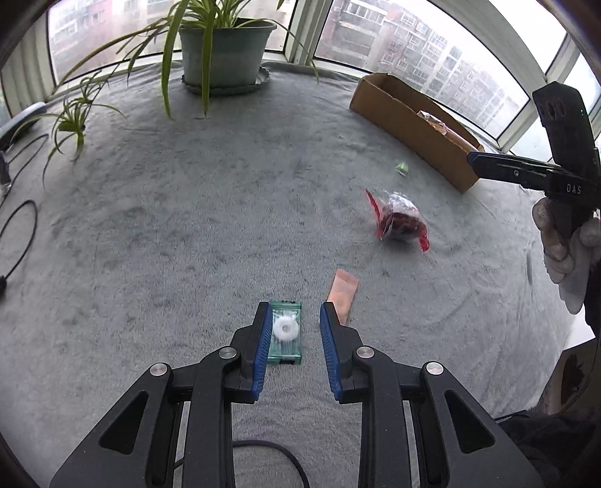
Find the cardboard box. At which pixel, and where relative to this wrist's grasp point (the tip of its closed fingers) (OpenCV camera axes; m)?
(409, 124), offset (0.178, -0.230, 0.160)

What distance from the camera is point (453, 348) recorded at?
0.18 meters

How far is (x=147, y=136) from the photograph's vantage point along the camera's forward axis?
214 millimetres

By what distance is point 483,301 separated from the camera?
21.8 cm

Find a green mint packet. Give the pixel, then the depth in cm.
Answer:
[286, 332], 15.2 cm

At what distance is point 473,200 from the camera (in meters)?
0.32

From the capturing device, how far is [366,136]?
302 millimetres

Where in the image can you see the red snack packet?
(400, 222)

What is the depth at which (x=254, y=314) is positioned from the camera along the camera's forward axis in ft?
0.53

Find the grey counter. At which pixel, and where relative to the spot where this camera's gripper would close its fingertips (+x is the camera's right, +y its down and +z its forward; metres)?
(158, 225), offset (-0.117, -0.055, 0.041)

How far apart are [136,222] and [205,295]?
9.4 centimetres

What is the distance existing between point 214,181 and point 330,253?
0.421ft

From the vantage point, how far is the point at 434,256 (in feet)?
0.75

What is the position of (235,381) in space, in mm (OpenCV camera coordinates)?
(-19, 42, 64)

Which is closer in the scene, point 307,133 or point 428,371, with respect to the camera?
point 428,371

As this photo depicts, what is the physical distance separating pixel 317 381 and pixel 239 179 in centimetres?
18.9

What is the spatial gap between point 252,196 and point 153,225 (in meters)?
0.09

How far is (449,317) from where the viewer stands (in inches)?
7.71

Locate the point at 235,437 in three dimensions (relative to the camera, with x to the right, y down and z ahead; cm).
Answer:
(-4.1, 12.8, 11.5)

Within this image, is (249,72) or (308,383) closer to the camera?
(308,383)

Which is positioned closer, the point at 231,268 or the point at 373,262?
the point at 231,268
